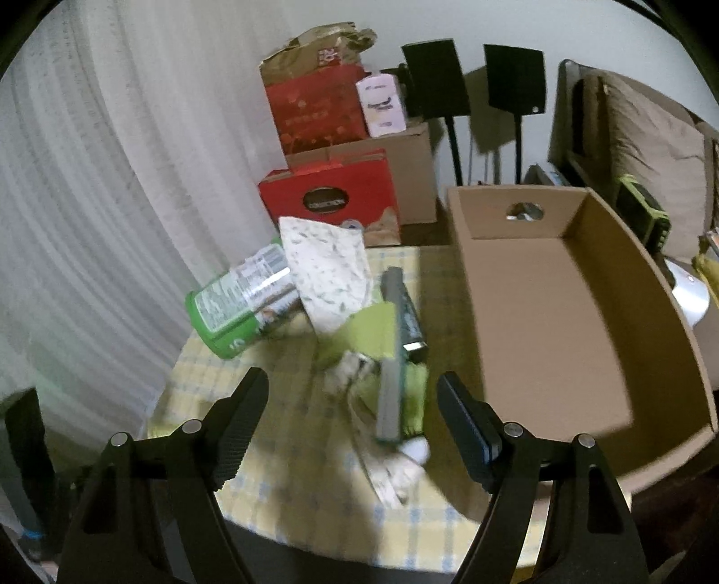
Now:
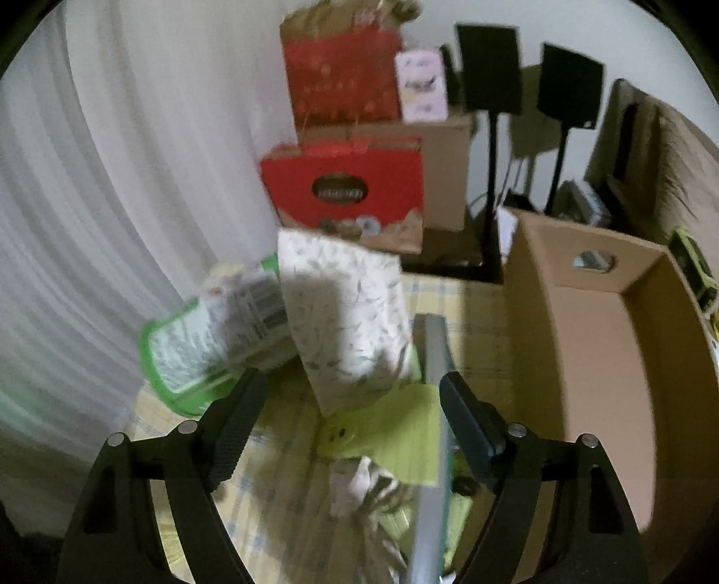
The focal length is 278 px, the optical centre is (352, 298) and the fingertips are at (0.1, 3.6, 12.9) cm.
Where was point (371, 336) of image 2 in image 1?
[345, 276]
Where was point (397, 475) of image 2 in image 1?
[366, 352]
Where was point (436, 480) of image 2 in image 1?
[393, 352]
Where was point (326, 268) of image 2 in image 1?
[311, 237]
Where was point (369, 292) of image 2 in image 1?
[342, 252]
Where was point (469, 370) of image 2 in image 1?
[424, 303]
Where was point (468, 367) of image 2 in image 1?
[423, 301]
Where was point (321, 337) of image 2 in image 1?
[311, 278]
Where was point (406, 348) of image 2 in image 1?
[370, 283]
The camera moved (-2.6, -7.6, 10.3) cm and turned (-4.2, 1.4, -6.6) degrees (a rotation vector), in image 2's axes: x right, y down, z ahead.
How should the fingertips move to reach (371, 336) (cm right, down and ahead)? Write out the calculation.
In image 1: (345, 276)
Lens distortion: small
With the camera's turn undone = (345, 276) rotated by (4.2, -1.4, 6.6) degrees = (342, 254)
Shift in y = 254 − 336 = -82 px
Pixels from centre = 254 − 298 = -44 px
Depth = (focal length × move down − pixels from centre × move ahead) ÷ shift = (278 × (-7.6) − (-44) × 10.3) ÷ (-82) = (-2112.8 − (-453.2)) ÷ (-82) = -1659.6 ÷ (-82) = 20.2 cm
Right of the camera = (x − centre x) × depth ÷ focal length = (371 − 352) × 20.2 ÷ 278 = 1.4 cm
Down from the camera = (y − centre y) × depth ÷ focal length = (336 − 298) × 20.2 ÷ 278 = 2.8 cm
From the fingertips = (right, down, depth) − fingertips = (1.4, 2.8, 20.2) − (0.1, 3.6, 12.9) = (1.3, -0.8, 7.3) cm
Is that point where the fingertips would close? no
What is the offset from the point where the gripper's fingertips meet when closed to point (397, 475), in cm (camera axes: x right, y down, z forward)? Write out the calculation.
In image 1: (366, 352)
Lens distortion: too large to triangulate
Depth by eye ≈ 14.3 cm
Right of the camera ≈ 2.7 cm
Down from the camera ≈ 10.8 cm
From the fingertips = (right, down, depth) − fingertips = (2.7, 10.8, 14.3) − (0.1, 3.6, 12.9) = (2.6, 7.2, 1.4) cm
Is that point where the fingertips would close? no
